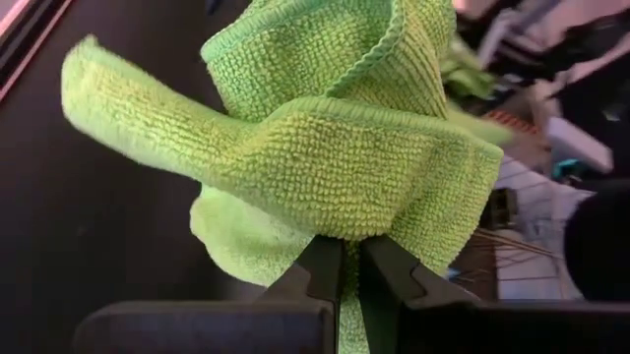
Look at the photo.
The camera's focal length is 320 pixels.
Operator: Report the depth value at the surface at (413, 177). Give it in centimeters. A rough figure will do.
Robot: 10
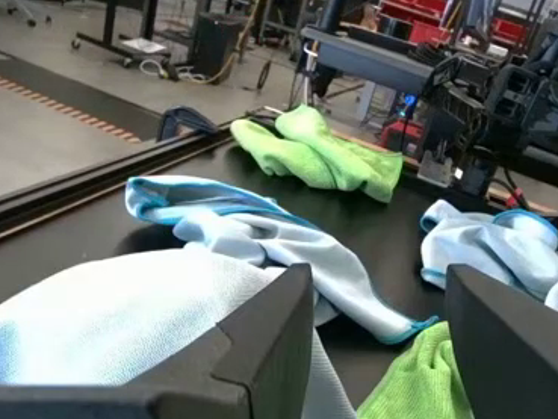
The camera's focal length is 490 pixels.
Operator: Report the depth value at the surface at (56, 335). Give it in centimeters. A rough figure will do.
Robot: 14
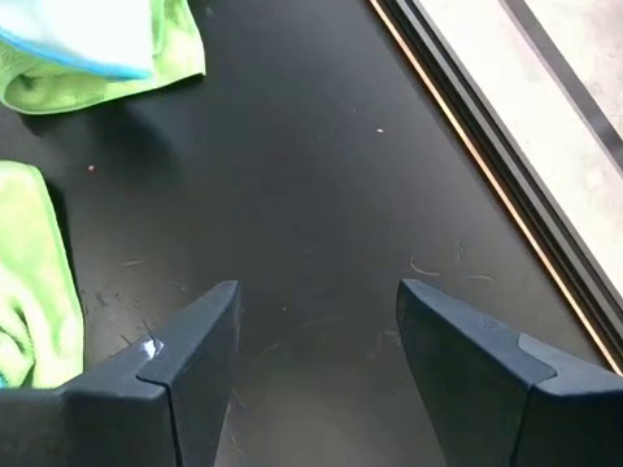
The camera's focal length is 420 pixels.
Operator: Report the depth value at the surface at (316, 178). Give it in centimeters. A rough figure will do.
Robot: 31
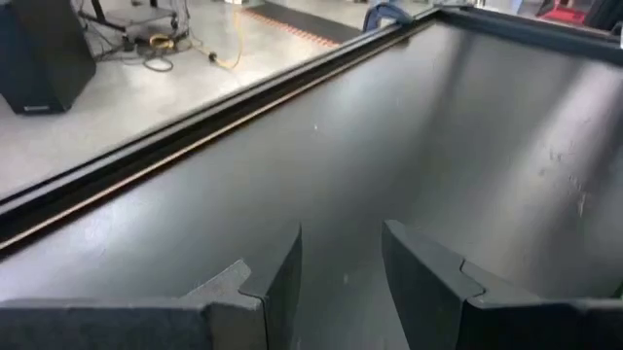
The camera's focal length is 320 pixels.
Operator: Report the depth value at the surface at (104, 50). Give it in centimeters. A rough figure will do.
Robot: 228
